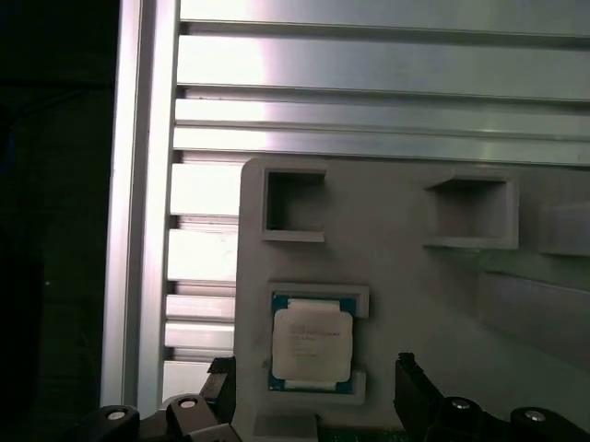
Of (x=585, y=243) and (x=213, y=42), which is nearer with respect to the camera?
(x=585, y=243)

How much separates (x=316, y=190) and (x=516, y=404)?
17.3 cm

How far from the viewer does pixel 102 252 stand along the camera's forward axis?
3.442ft

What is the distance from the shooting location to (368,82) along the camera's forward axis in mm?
223

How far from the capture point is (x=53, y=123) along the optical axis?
1057mm

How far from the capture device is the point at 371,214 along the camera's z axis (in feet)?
0.70

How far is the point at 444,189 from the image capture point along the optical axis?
0.684 feet

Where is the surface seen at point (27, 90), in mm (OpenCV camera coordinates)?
(-757, -382, 1029)

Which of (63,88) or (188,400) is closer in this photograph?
(188,400)

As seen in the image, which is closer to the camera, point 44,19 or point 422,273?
point 422,273

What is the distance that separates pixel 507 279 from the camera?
0.618 ft

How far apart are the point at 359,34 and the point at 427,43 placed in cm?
4.2

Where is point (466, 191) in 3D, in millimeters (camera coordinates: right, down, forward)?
(100, -19, 210)

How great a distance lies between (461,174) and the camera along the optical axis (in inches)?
7.04

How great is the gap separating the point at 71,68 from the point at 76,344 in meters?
0.80

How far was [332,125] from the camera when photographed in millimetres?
224

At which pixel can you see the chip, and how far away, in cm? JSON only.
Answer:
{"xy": [312, 343], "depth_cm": 19.8}

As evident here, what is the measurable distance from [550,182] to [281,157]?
161mm
